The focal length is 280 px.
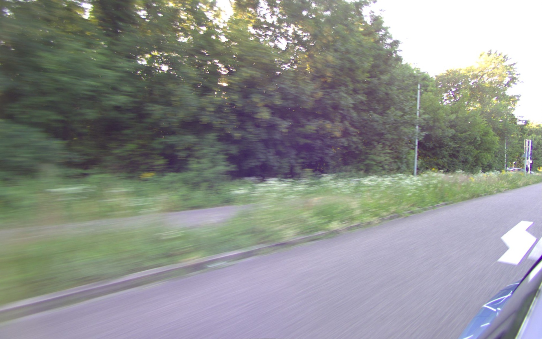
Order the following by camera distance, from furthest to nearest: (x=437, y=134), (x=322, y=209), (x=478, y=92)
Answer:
(x=478, y=92)
(x=437, y=134)
(x=322, y=209)

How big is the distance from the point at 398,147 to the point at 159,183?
1656cm

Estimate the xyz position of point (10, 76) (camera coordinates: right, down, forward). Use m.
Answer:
(-7.83, -2.62, 8.52)

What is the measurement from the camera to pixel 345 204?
7.71 meters

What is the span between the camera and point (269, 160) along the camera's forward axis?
1334 centimetres

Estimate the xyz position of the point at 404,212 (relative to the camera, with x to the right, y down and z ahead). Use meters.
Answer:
(4.33, 1.41, 8.87)

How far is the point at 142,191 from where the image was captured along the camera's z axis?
29.0ft

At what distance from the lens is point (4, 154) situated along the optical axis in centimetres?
732

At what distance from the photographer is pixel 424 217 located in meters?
8.42

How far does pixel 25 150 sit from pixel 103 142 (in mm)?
4251

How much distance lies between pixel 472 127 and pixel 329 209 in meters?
31.5

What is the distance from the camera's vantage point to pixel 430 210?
966cm

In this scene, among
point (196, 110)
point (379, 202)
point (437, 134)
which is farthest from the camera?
point (437, 134)

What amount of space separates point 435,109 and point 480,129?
5831mm

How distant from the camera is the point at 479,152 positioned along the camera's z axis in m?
34.0

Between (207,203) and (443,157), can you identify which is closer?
(207,203)

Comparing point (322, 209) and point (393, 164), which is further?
point (393, 164)

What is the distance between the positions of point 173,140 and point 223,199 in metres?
3.75

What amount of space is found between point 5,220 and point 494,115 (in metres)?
48.7

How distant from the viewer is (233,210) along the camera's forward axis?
8.64 meters

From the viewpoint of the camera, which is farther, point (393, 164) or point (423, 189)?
point (393, 164)

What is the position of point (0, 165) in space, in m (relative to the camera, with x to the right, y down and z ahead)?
(-7.04, -0.01, 7.39)

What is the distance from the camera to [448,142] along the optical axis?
94.7 ft
